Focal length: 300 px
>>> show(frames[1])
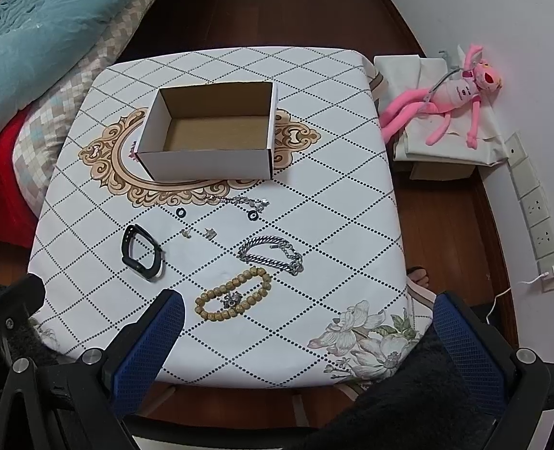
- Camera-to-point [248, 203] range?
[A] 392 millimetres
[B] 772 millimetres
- A
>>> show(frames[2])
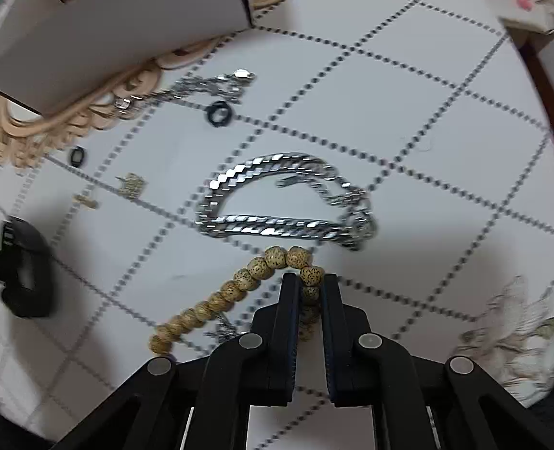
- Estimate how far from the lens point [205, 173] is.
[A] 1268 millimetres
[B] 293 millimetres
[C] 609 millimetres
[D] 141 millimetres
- D
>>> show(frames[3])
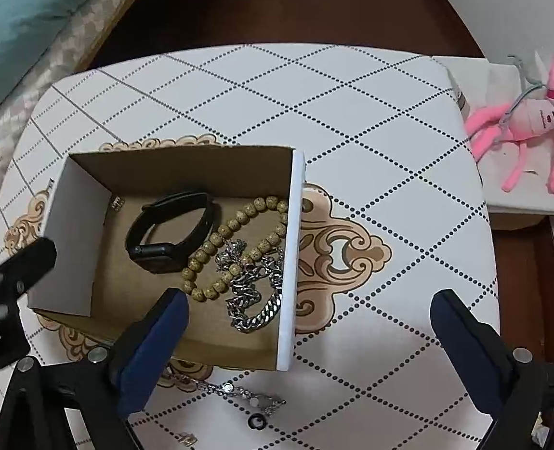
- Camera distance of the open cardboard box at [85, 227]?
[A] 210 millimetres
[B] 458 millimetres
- A
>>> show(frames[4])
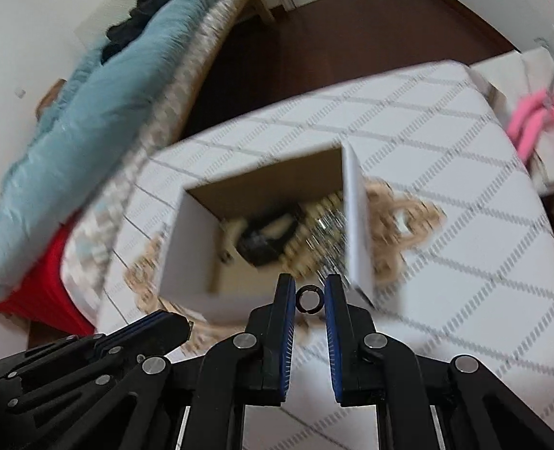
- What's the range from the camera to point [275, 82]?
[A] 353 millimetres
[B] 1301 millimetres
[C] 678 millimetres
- B
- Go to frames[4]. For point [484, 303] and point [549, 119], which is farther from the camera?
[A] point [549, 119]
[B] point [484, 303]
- A
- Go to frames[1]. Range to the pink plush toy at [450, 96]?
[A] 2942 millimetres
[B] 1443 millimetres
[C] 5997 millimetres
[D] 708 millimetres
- D
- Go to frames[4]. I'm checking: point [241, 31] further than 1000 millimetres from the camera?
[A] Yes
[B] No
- A
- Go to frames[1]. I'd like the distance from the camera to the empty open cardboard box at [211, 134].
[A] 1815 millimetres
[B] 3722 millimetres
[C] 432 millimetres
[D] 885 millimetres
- C
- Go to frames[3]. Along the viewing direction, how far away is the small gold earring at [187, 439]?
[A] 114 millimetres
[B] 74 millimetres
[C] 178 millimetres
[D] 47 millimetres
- C
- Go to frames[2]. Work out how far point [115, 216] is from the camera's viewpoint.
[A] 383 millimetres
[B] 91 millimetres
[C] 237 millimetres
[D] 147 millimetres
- D
